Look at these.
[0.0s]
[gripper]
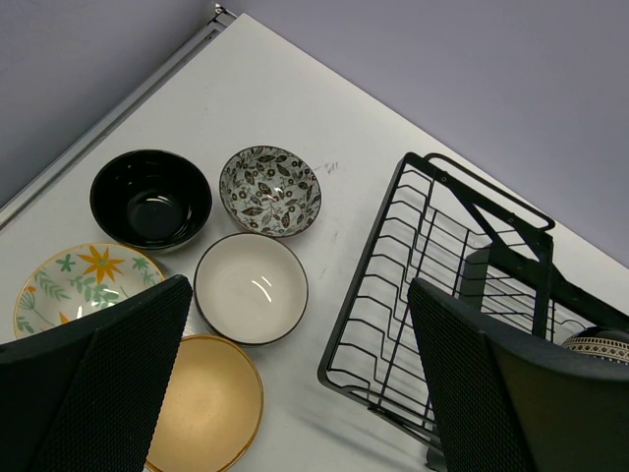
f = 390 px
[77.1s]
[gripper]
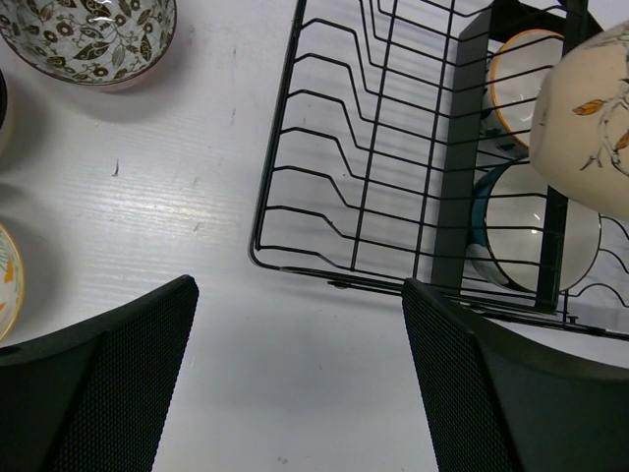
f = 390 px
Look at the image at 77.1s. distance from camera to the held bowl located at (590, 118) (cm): 18.1
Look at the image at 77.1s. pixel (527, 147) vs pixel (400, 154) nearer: pixel (527, 147)
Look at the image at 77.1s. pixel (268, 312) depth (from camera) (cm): 33.6
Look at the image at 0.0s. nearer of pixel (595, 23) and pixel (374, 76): pixel (595, 23)
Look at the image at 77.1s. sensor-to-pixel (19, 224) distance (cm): 29.5
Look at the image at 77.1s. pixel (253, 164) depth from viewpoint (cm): 34.1
